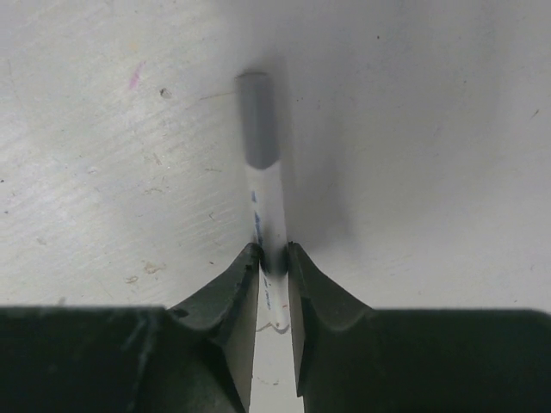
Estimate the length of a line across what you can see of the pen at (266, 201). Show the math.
Physical size ≈ 1.3 cm
Opposite edges: (251, 203), (282, 200)
Size in the image = √((282 - 251)² + (203 - 200)²) = 31 px
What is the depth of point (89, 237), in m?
0.14
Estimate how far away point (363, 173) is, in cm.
13.2
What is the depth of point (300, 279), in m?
0.10
